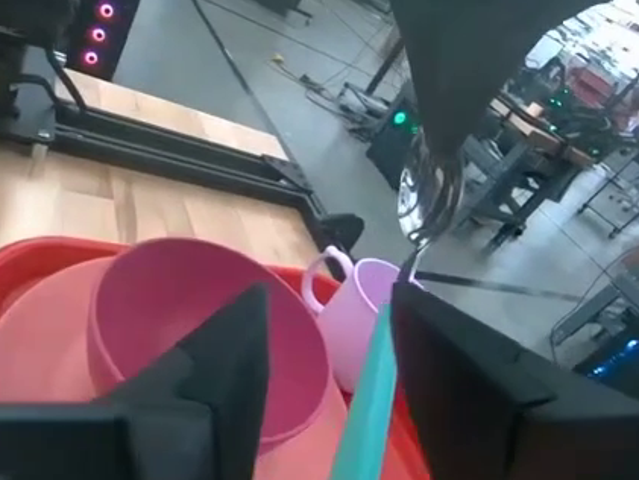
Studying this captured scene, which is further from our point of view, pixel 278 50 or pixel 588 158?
pixel 278 50

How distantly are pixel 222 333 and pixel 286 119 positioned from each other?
3576 mm

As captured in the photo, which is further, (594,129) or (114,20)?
(594,129)

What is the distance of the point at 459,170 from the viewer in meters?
0.23

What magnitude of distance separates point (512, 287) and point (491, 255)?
31.5 cm

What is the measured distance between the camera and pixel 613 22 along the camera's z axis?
12.107 ft

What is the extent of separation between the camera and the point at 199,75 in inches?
124.81

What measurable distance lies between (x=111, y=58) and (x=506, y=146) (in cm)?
257.0

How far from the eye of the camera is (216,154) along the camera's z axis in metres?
0.58

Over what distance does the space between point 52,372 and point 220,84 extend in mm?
3216

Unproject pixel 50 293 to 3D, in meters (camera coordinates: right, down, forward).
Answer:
(-0.174, 0.035, 0.305)

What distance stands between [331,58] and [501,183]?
2.25 meters

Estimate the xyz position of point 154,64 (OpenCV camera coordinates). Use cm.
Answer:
(-102.0, -107.9, 293.4)

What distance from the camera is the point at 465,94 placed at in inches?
8.28

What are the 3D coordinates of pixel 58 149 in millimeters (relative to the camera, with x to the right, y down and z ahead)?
(-250, -86, 449)

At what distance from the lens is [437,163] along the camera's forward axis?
0.23 metres

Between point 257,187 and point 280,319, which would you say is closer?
point 280,319

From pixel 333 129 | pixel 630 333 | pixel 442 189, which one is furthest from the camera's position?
pixel 333 129

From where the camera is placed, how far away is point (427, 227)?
22.5 centimetres

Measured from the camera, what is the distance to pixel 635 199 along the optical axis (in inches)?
149.31

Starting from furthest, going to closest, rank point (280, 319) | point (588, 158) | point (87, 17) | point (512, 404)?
point (588, 158) > point (87, 17) > point (280, 319) > point (512, 404)

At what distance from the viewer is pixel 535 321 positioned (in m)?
3.17

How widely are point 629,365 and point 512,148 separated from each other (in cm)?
149.0
